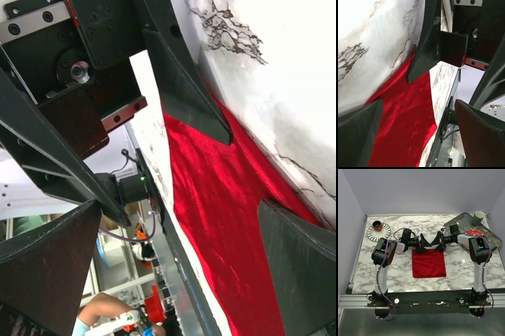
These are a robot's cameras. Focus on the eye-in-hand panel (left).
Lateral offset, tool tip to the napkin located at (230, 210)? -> Right: 3.8 centimeters
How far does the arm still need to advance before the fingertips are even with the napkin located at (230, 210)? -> 3.2 centimeters
